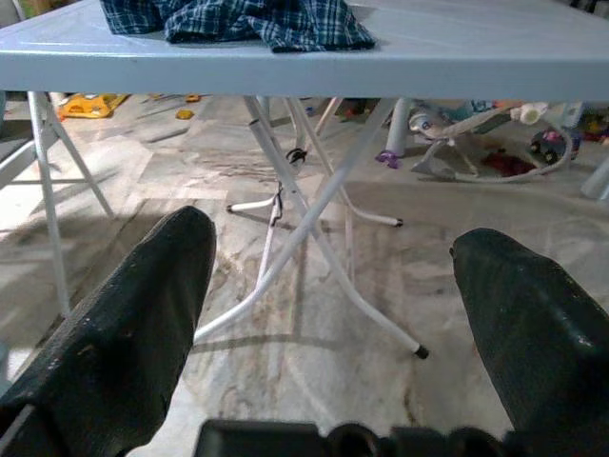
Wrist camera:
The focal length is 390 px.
[INFO] depth to the point at <105, 46>: 43.1 centimeters
[INFO] the point at <49, 18> depth value: 53.1 centimeters
[INFO] distance from camera to the point at <151, 192>: 145.0 centimeters
[INFO] range to the point at <183, 179>: 151.7 centimeters
[INFO] camera range to the point at <88, 305>: 6.3 centimeters
[INFO] the point at <173, 360> depth: 7.7 centimeters
